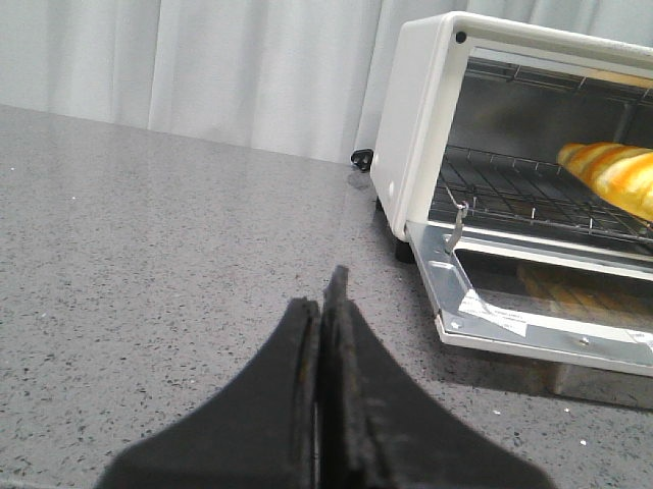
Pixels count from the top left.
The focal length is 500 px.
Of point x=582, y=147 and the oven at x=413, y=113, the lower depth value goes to the oven at x=413, y=113.
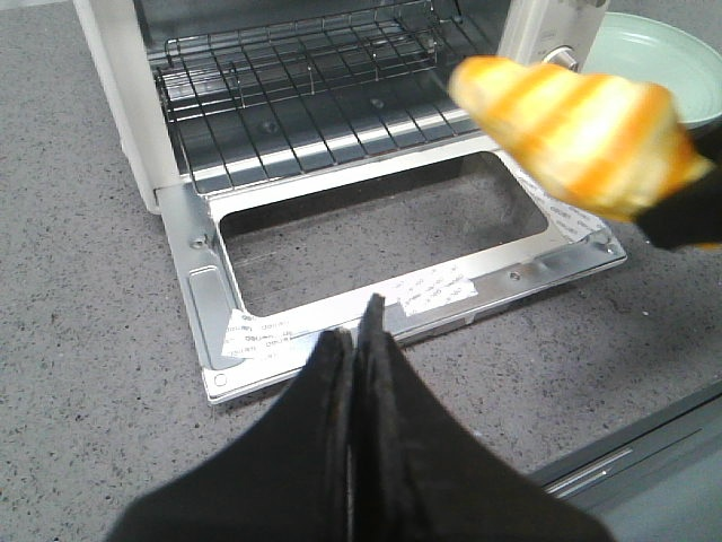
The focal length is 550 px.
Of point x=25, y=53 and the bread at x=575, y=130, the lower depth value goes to the bread at x=575, y=130.
